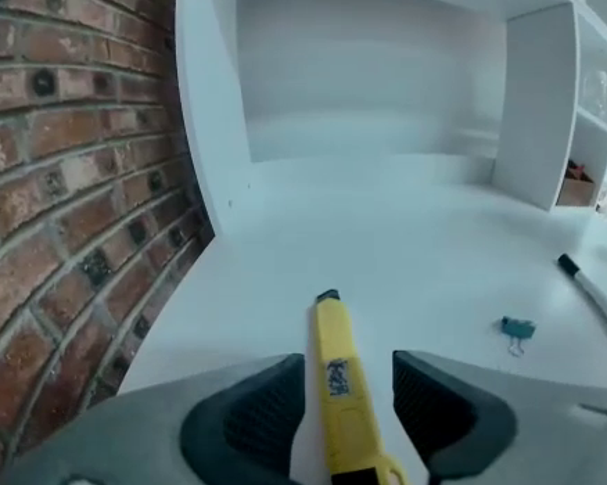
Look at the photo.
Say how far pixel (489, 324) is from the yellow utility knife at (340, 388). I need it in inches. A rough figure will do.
~5 in.
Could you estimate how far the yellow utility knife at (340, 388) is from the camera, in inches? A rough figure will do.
~4 in.
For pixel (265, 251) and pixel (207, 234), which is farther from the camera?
Pixel (207, 234).
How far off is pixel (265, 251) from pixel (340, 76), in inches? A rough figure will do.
~20 in.
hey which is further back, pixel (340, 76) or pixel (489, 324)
Pixel (340, 76).
